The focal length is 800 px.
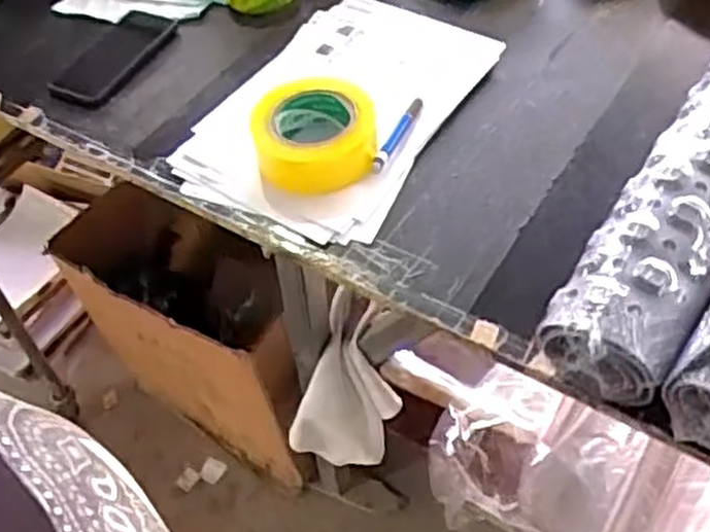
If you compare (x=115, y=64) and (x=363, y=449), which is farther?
(x=363, y=449)

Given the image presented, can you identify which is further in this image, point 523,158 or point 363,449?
point 363,449

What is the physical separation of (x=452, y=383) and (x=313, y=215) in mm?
497

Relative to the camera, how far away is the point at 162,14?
3.230 feet

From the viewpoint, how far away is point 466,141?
31.46 inches

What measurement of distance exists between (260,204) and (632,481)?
654 millimetres

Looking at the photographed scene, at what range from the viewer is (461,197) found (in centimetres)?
75.9

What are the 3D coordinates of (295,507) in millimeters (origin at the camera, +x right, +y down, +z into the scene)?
(-105, 426, 1433)

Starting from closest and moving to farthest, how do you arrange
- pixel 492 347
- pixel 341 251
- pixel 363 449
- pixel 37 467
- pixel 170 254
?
pixel 37 467, pixel 492 347, pixel 341 251, pixel 363 449, pixel 170 254

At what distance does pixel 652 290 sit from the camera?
58.4 cm

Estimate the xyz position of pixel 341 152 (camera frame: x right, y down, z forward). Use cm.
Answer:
(-1.3, -10.8, 76.1)

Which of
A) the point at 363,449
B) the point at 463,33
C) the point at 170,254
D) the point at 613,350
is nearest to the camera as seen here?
the point at 613,350

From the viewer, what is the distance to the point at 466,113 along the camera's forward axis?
32.42 inches

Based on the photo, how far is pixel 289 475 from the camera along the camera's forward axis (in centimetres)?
145.1

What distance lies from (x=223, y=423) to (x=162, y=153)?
0.777 m

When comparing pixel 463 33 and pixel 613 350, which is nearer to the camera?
pixel 613 350

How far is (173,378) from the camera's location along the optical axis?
1.470m

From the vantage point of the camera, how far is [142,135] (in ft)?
2.787

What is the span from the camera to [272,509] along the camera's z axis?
1.444 meters

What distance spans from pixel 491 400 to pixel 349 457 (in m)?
0.217

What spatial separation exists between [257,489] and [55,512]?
3.996 feet

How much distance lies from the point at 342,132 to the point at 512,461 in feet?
1.762

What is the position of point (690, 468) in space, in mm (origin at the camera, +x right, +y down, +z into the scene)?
(433, 261, 1052)
